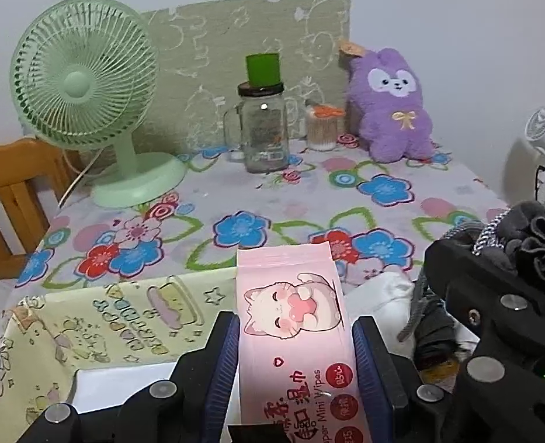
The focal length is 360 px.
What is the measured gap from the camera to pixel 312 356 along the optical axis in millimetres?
111

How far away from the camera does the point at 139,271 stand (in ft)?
1.32

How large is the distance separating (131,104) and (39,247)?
0.842 ft

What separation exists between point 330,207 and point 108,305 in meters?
0.32

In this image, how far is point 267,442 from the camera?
0.309 ft

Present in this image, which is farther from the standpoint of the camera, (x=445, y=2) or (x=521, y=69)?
(x=521, y=69)

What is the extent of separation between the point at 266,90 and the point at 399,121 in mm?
227

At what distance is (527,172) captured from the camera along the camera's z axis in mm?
808

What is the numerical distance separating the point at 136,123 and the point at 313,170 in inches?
11.23

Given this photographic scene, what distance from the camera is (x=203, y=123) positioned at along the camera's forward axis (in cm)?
66.9

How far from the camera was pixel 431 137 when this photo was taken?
2.397 feet

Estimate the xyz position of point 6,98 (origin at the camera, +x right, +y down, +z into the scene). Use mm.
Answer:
(-551, -255, 560)

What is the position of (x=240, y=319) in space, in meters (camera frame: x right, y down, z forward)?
(-0.011, 0.034, 0.123)

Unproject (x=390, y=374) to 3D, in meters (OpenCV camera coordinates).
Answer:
(0.029, 0.038, 0.080)

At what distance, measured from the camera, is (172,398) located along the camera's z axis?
0.07 meters

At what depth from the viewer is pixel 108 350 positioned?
259 millimetres

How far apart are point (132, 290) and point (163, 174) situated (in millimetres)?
357

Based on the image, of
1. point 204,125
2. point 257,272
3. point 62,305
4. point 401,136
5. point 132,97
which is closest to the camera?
point 257,272

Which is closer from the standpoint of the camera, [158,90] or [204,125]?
[158,90]

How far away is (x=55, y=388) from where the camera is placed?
0.23 m

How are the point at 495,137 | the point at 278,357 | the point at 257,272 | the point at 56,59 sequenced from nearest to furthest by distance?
the point at 278,357, the point at 257,272, the point at 56,59, the point at 495,137

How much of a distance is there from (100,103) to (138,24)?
0.11 metres

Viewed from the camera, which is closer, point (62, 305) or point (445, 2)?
point (62, 305)
